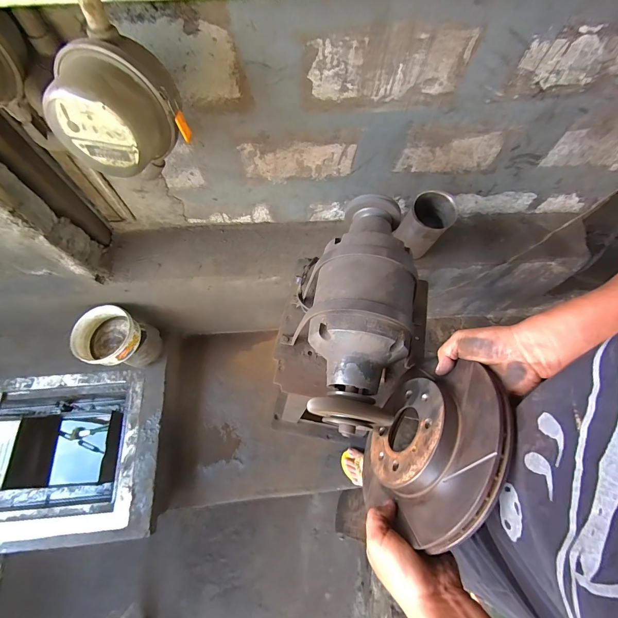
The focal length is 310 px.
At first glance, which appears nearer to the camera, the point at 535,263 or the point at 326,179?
the point at 326,179

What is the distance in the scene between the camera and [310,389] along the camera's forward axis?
0.62m

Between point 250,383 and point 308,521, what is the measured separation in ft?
3.42

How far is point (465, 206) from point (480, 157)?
0.703ft

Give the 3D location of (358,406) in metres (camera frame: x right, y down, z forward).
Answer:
(0.066, 0.131, 0.424)

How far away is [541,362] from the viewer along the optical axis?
1.174ft

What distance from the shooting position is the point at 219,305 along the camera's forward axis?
4.069 ft

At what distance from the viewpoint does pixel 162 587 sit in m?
1.65

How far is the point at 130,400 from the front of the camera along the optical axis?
1187 millimetres

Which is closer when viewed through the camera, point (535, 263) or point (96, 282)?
point (96, 282)

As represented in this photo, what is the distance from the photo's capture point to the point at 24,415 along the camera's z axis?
1299 mm

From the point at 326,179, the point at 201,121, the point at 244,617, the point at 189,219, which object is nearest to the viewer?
the point at 201,121

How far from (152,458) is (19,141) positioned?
3.266ft

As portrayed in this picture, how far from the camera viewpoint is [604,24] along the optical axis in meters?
0.59

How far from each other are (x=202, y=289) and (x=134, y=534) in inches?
32.59

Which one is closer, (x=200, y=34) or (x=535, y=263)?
(x=200, y=34)

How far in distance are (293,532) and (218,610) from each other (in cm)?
51.7

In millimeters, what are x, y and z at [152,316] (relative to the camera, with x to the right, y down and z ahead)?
(-600, 31, 1205)

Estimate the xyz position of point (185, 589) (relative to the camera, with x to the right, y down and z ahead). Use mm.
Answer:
(-658, 1496, 1680)

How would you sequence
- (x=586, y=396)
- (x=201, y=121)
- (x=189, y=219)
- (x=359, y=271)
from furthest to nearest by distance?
(x=189, y=219) → (x=201, y=121) → (x=359, y=271) → (x=586, y=396)

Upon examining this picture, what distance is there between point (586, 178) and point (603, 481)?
1.07 metres

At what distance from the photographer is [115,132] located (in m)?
0.46

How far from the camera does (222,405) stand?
1.31 m
